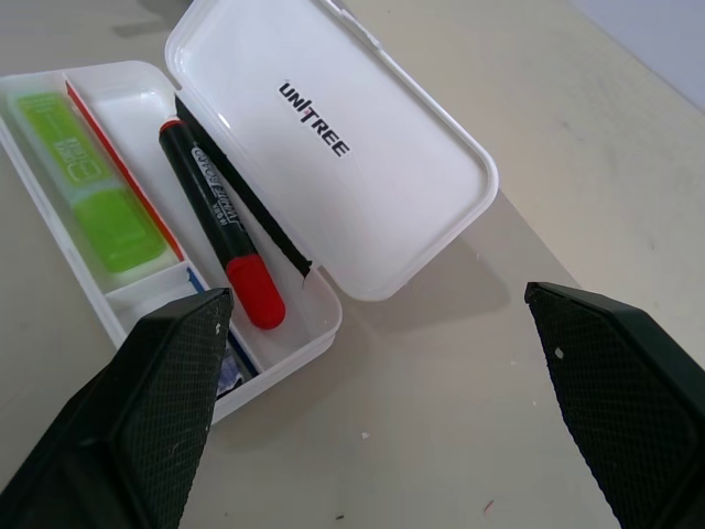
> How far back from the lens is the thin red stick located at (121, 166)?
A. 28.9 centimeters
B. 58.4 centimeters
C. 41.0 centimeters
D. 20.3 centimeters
D
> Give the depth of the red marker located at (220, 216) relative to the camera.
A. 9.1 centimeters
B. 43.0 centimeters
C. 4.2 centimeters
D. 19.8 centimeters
D
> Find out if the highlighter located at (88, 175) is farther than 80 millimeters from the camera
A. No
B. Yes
B
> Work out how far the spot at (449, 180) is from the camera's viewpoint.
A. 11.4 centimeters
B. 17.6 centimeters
B
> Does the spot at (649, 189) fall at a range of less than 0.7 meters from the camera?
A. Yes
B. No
A
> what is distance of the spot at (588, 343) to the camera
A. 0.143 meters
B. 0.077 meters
B
